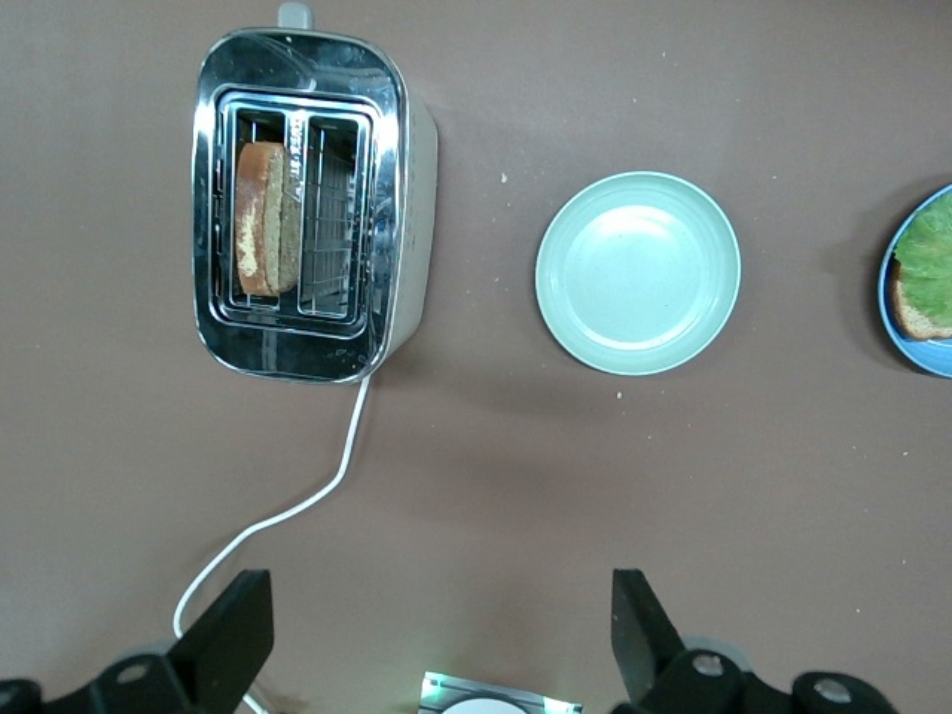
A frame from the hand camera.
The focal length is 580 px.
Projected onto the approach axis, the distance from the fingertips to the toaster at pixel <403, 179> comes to 26.1cm.
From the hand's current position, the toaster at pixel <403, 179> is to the left.
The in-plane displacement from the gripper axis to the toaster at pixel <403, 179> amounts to 4.5cm left and 17.1cm up.
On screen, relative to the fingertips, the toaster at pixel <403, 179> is higher.
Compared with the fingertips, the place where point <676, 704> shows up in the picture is lower.
